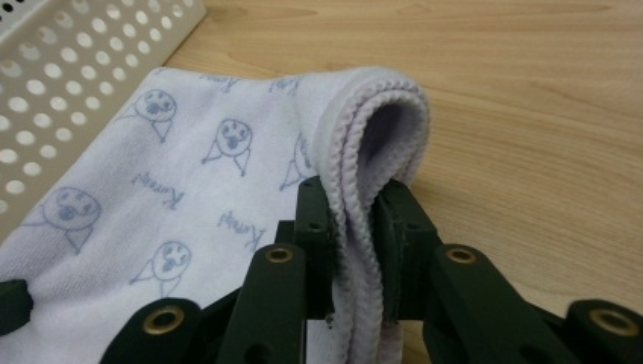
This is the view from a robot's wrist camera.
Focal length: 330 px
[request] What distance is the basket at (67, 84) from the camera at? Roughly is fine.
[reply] ~22 centimeters.
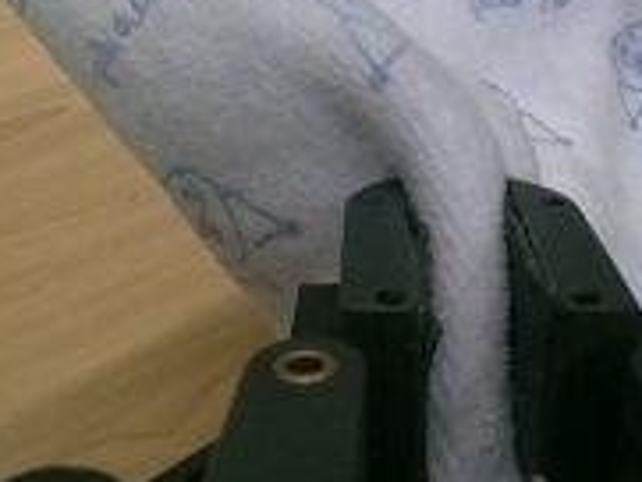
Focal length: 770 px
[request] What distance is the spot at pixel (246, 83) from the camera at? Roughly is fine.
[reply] ~11 centimeters.
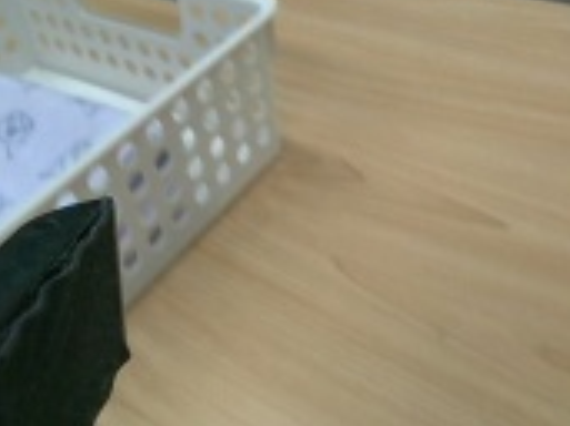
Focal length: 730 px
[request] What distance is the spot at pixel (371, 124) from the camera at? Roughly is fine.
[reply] ~37 centimeters.
